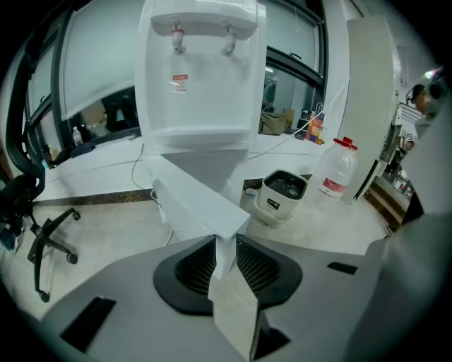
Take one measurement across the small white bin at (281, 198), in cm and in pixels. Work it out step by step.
Actual size ≈ 18.0 cm
Opposite edges: (260, 186), (295, 207)
Size in the image = √((295 - 260)² + (207 - 186)²) = 41 px
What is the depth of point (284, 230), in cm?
51.4
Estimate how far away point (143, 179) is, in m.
0.55
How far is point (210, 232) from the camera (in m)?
0.11
